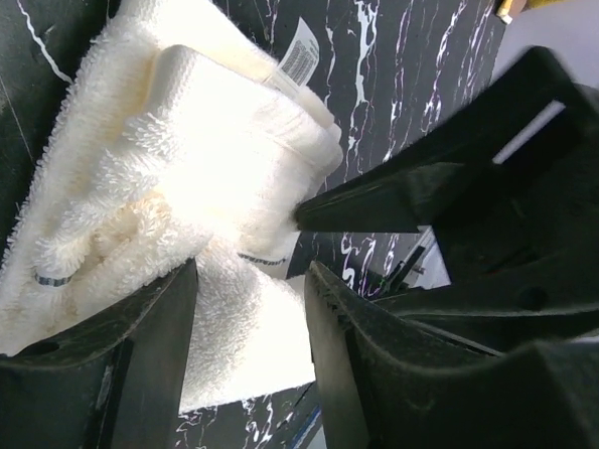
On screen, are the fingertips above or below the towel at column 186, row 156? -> below
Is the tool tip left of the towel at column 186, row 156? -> no
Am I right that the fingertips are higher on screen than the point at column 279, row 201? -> no
